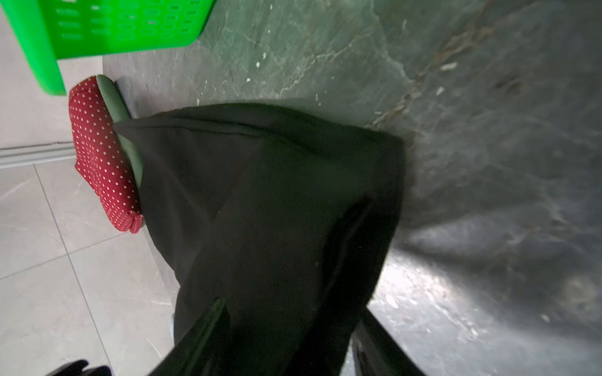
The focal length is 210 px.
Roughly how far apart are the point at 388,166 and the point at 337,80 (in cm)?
4.5

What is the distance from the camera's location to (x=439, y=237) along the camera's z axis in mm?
89

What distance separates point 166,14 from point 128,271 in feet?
2.509

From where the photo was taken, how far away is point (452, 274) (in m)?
0.089

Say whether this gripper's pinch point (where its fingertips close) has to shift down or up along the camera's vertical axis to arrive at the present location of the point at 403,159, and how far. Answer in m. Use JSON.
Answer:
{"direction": "up", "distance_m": 0.062}

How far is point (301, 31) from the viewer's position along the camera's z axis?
10.7cm

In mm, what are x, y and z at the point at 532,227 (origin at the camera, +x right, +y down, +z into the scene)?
(80, 12, 69)

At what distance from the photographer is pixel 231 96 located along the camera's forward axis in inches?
6.31

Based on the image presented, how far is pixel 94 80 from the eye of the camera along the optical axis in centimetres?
37.5

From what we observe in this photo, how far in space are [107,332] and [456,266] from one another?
854 mm

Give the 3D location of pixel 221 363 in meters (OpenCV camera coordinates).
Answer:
(-0.028, 0.066, 0.085)

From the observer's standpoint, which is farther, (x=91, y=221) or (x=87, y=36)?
(x=91, y=221)

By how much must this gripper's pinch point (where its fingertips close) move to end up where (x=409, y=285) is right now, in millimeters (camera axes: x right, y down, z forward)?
(58, -6, 9)

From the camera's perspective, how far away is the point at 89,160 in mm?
387

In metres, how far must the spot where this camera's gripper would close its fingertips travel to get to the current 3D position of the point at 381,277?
0.052

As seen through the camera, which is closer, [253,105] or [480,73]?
[480,73]

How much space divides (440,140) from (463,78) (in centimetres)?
2.0

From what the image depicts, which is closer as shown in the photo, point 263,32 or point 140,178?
point 263,32

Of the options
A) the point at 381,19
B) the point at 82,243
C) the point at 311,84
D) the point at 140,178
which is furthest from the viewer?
the point at 82,243

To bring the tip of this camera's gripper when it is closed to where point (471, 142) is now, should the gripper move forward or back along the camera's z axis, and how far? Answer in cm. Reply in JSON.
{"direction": "back", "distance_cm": 2.1}

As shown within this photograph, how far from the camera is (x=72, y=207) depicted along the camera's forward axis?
623mm

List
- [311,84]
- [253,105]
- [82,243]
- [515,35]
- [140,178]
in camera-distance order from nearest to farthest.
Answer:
[515,35] → [311,84] → [253,105] → [140,178] → [82,243]

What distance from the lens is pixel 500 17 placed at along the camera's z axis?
0.204ft

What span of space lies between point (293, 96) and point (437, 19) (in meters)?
0.069

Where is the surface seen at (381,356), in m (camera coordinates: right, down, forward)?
(0.028, 0.048, 0.064)

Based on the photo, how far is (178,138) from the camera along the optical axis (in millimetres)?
209
